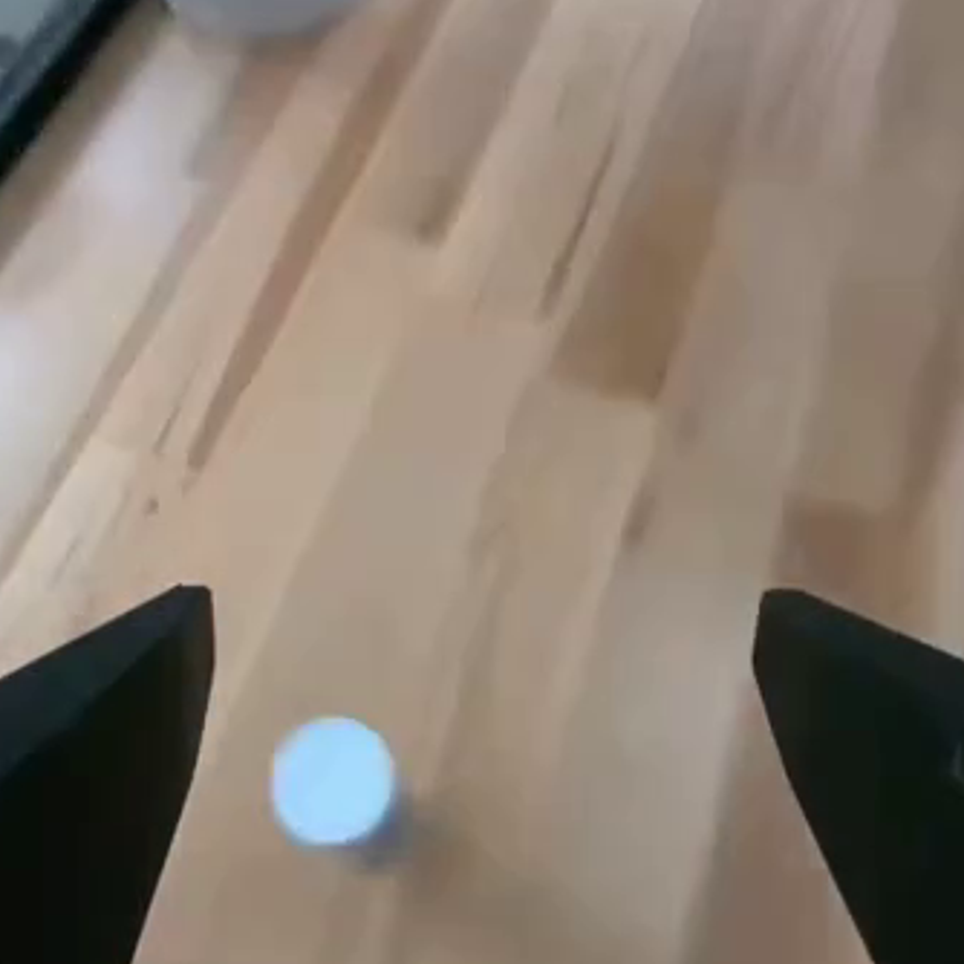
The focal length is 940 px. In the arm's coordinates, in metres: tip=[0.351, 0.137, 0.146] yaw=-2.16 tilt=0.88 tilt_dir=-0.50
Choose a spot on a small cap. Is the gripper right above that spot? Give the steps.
Small cap: pixel (333, 763)
Where the gripper would land: (527, 846)
Offset right in the image ≈ -0.041 m
Offset up in the image ≈ 0.010 m
Image right, in the arm's axes = (cos(yaw), sin(yaw)) = (cos(-2.16), sin(-2.16)) = (-0.556, -0.831)
Image up, in the arm's axes = (-sin(yaw), cos(yaw)) = (0.831, -0.556)
Move = offset right × image right + offset up × image up = -0.041 × (-0.556, -0.831) + 0.010 × (0.831, -0.556) = (0.031, 0.029) m
New position = tip + move = (0.351, 0.137) + (0.031, 0.029) = (0.382, 0.166) m
Distance to move = √(0.031² + 0.029²) = 0.042 m
Lined up (within 0.02 m)? 0.042 ≥ 0.02, so no
